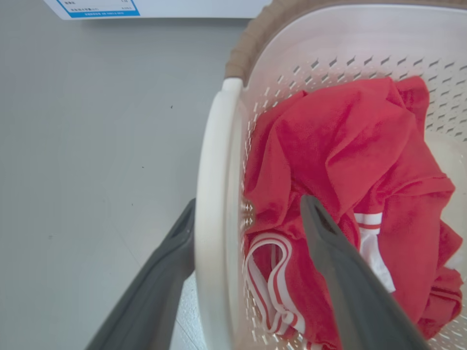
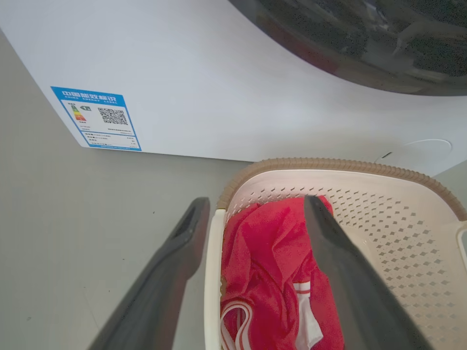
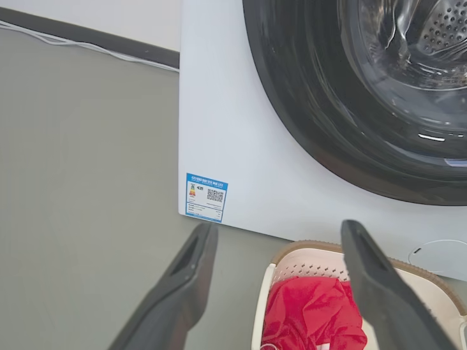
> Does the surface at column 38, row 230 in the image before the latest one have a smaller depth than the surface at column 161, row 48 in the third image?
yes
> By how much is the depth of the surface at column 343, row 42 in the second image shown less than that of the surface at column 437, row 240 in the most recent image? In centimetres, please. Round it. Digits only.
29
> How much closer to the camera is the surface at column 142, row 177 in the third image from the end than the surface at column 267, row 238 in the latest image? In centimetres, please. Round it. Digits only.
38
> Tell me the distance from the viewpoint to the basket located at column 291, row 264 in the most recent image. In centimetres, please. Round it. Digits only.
46
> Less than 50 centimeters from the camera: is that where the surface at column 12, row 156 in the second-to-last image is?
yes
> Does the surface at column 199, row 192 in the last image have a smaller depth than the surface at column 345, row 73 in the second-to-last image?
no
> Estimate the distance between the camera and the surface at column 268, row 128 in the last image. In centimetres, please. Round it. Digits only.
45
